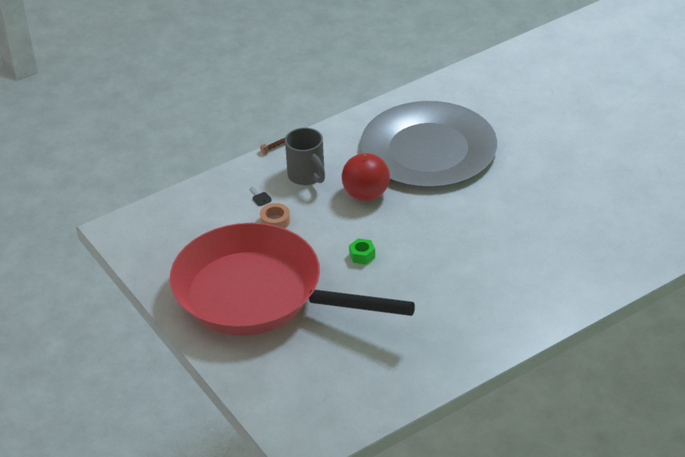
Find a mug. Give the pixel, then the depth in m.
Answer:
(305, 156), 2.596 m

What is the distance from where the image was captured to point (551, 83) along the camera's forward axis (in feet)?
9.305

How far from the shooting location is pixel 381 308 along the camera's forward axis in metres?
2.320

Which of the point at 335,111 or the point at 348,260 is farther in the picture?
the point at 335,111

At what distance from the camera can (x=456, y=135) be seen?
2722mm

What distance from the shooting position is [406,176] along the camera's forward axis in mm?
2627

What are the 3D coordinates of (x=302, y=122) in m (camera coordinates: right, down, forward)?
(-0.104, -0.275, 3.926)

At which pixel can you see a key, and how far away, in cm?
(260, 197), 261.2 cm

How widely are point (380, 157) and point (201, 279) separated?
0.418 m

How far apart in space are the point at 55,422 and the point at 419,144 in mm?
1043

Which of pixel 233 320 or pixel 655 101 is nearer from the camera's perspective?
pixel 233 320

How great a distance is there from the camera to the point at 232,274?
8.098ft

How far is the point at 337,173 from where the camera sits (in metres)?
2.659

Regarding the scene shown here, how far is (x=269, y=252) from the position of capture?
250.2 centimetres

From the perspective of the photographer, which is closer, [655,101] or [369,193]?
[369,193]

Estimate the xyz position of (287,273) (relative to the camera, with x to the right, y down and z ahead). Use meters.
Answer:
(-0.090, 0.074, 2.465)

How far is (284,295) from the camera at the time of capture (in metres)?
2.428

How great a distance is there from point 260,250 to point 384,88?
159.4cm

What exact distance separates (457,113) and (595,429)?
78.6 centimetres
